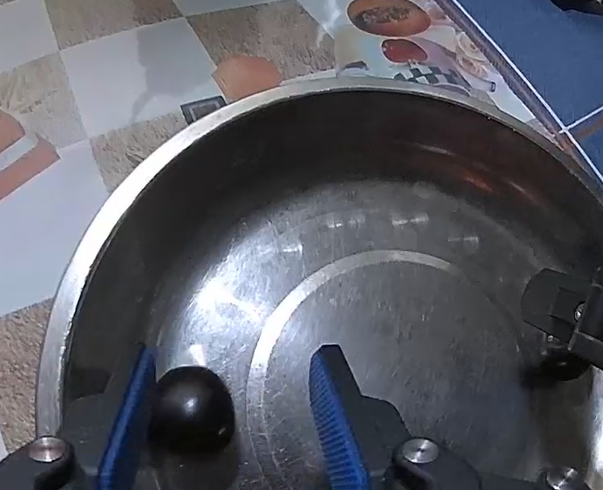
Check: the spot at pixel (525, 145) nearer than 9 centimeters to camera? no
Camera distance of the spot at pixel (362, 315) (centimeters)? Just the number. 18.2
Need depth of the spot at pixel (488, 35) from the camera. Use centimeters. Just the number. 27.7
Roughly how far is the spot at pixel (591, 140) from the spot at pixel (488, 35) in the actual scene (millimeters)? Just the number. 90
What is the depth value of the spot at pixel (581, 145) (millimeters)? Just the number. 249
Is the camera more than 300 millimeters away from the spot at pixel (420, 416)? no
